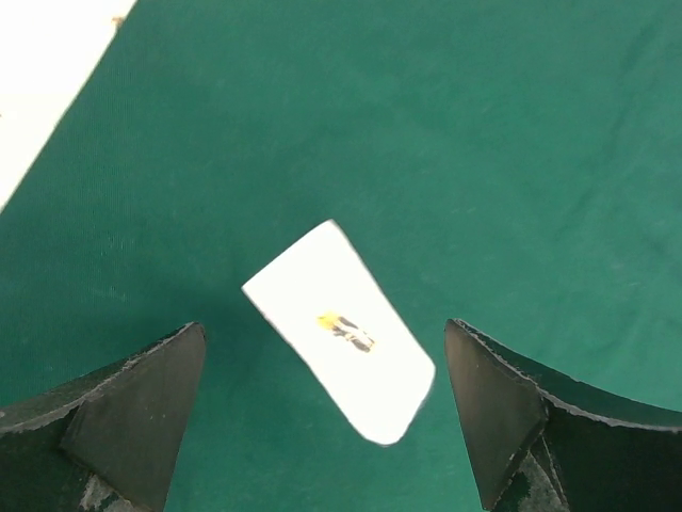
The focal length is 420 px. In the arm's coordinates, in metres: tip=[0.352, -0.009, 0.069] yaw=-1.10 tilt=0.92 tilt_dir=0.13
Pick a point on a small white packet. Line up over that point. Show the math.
Small white packet: at (315, 293)
Where the gripper would land: (282, 311)
Offset right in the picture ≈ 0.017 m
Offset up in the picture ≈ 0.008 m
Picture right, in the arm's axes = (cos(yaw), sin(yaw)) = (cos(-1.10), sin(-1.10)) = (0.454, -0.891)
Picture up, in the arm's axes = (-sin(yaw), cos(yaw)) = (0.891, 0.454)
Move = offset right * picture right + offset up * picture up = 0.017 * (0.454, -0.891) + 0.008 * (0.891, 0.454) = (0.015, -0.012) m
Target = tip + move = (0.352, -0.009) + (0.015, -0.012) = (0.367, -0.021) m
Distance to move = sqrt(0.015^2 + (-0.012)^2) = 0.019 m
Lined up already (within 0.02 m)? 0.019 < 0.02, so yes
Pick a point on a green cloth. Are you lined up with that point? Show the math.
Green cloth: at (488, 144)
Where the gripper would land: (282, 311)
Offset right in the picture ≈ 0.130 m
Offset up in the picture ≈ 0.097 m
Picture right, in the arm's axes = (cos(yaw), sin(yaw)) = (cos(-1.10), sin(-1.10)) = (0.454, -0.891)
Picture up, in the arm's axes = (-sin(yaw), cos(yaw)) = (0.891, 0.454)
Move = offset right * picture right + offset up * picture up = 0.130 * (0.454, -0.891) + 0.097 * (0.891, 0.454) = (0.145, -0.072) m
Target = tip + move = (0.352, -0.009) + (0.145, -0.072) = (0.497, -0.081) m
Distance to move = sqrt(0.145^2 + (-0.072)^2) = 0.162 m
Lined up (within 0.02 m)? 0.162 >= 0.02, so no
